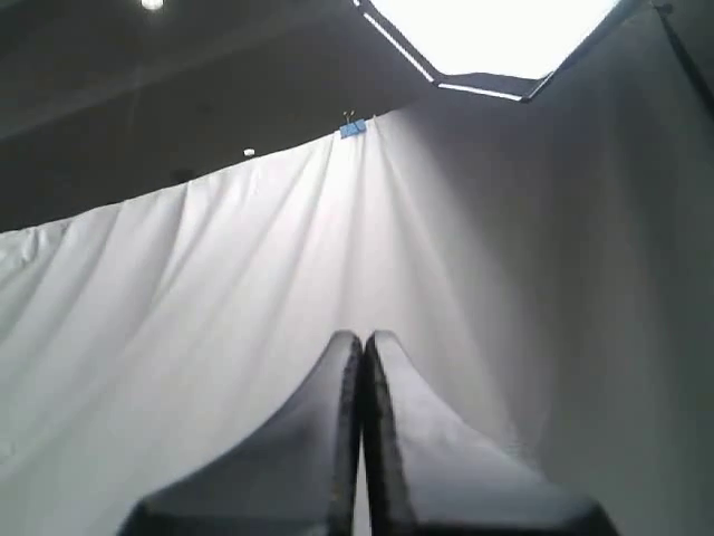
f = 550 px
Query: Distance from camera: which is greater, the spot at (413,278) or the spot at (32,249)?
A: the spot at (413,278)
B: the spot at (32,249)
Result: B
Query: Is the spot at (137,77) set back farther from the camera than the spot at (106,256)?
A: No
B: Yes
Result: B
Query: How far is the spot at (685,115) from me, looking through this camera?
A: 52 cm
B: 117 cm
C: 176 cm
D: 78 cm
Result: D
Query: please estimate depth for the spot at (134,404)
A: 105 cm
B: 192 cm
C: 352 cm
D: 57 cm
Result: A
